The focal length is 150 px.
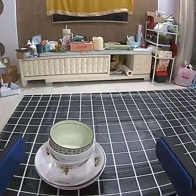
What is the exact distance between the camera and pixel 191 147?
0.447 metres

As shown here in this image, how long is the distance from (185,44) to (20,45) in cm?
238.8

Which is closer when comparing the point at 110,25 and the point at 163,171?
the point at 163,171

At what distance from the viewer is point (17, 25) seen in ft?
5.881

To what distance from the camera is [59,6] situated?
5.565 feet

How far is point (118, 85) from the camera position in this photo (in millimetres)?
1947

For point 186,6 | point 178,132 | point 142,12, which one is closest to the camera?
point 178,132

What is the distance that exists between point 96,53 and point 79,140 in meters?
1.585

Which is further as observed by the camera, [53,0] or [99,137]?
[53,0]

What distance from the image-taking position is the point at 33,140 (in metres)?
0.476

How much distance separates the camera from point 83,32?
6.467 ft

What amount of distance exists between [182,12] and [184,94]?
1.613 meters

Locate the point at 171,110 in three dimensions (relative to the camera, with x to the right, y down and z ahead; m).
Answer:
(0.343, 0.062, 0.654)

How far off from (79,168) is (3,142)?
295 millimetres

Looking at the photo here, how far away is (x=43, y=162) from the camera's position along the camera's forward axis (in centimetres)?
36.5

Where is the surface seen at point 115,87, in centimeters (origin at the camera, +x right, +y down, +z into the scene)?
(22.1, -13.3, 189.5)

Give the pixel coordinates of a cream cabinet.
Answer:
(85, 66)

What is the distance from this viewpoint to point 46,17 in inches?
70.87
